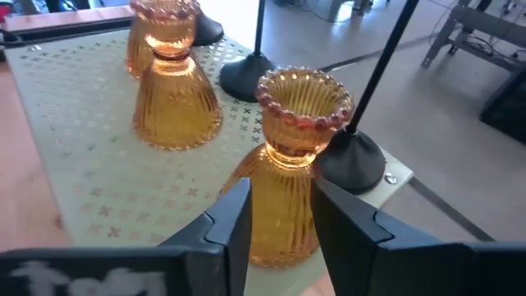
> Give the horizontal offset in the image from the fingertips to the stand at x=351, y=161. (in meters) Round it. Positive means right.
0.05
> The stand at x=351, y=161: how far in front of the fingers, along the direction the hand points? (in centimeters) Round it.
7
